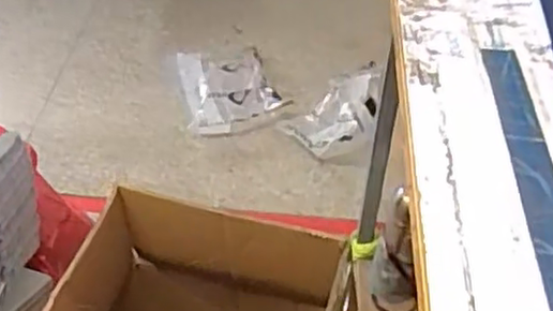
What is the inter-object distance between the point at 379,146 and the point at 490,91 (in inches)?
14.72

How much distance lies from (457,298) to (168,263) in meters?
0.616

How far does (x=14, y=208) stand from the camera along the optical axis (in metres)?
1.011

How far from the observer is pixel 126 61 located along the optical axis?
1956mm

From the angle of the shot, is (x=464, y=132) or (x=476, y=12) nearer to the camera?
(x=464, y=132)

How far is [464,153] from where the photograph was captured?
0.698 meters

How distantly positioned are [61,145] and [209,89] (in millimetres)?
405

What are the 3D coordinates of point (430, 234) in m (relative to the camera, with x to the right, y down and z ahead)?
(0.133, 0.069, 0.629)

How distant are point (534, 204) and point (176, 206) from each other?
482mm

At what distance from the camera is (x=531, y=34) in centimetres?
86.2

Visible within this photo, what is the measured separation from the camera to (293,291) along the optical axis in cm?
101.4

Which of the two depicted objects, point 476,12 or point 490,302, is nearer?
point 490,302

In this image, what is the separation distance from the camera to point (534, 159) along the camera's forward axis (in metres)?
0.696

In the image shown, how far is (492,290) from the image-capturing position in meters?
0.578

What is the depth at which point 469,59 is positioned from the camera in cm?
82.6

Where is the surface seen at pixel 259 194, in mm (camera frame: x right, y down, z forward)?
(-41, 94, 1690)

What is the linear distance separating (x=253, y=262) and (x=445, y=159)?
1.266 ft

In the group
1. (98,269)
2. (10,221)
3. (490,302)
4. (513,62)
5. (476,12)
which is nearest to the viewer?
(490,302)

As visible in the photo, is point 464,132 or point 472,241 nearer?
point 472,241

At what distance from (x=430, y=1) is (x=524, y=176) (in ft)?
1.083

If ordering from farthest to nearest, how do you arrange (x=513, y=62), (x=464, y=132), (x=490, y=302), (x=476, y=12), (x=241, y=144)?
(x=241, y=144), (x=476, y=12), (x=513, y=62), (x=464, y=132), (x=490, y=302)

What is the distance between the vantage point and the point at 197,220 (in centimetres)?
96.9

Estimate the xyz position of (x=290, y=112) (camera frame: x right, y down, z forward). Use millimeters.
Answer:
(36, -113, 1842)
